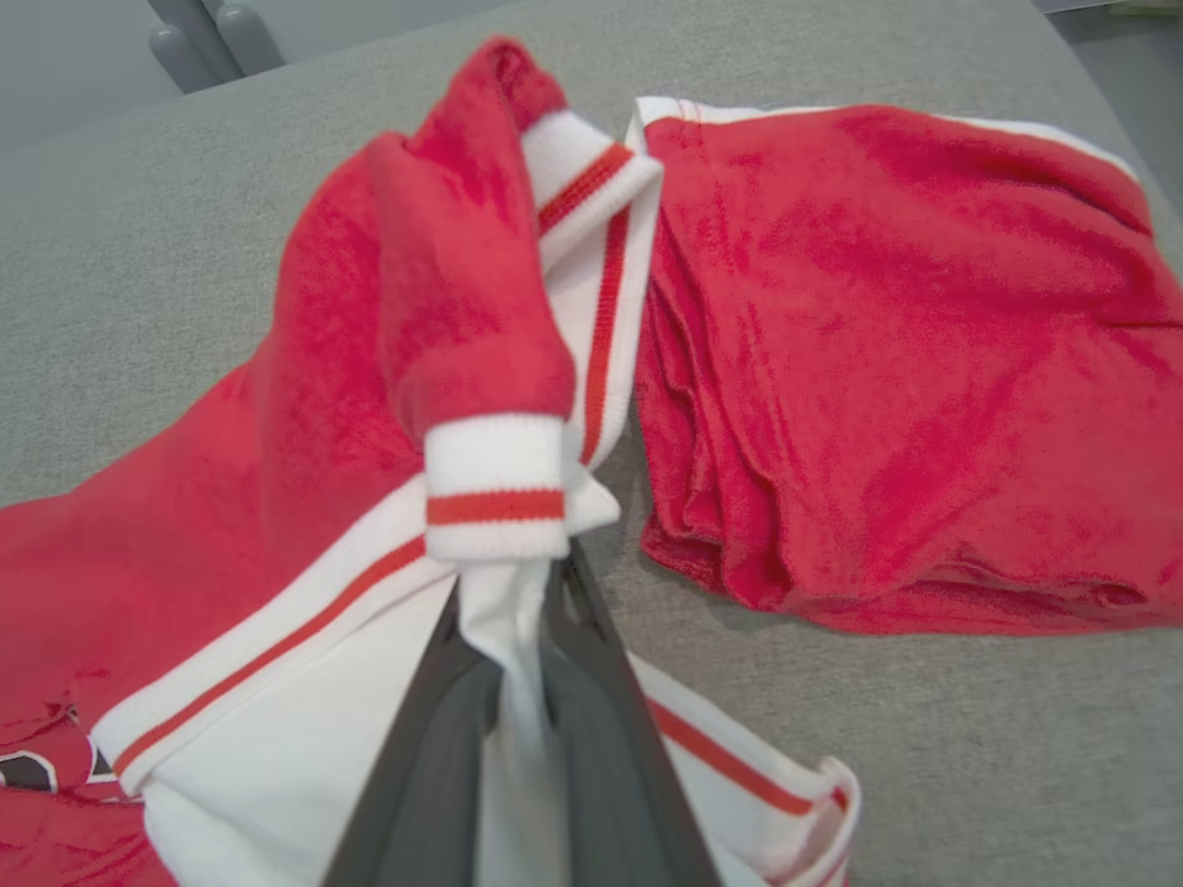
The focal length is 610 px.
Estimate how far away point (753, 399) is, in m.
0.13
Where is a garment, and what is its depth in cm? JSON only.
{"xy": [949, 457], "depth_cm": 13.4}
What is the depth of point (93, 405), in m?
0.23
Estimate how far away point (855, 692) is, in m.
0.15
